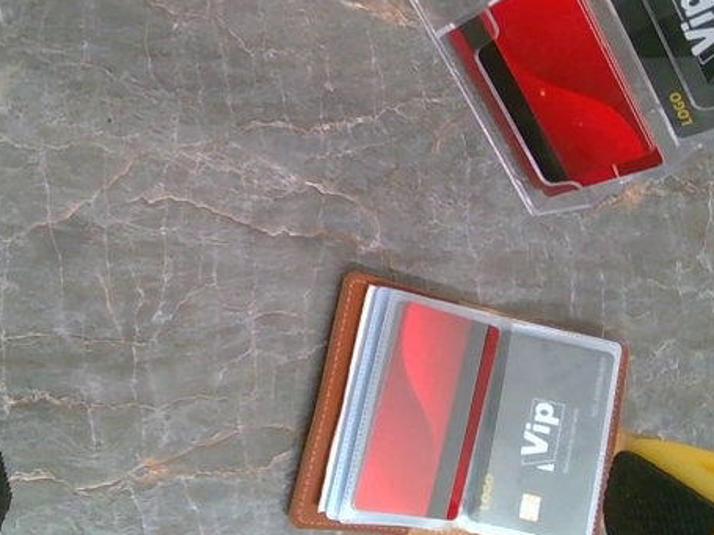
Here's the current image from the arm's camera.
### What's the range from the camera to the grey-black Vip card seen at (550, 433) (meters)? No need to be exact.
0.29

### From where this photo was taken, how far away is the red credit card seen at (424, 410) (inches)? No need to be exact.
10

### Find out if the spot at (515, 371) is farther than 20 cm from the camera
yep

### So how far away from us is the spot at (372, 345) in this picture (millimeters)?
255

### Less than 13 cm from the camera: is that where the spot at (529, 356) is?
nope

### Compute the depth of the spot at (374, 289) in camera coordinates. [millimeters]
256

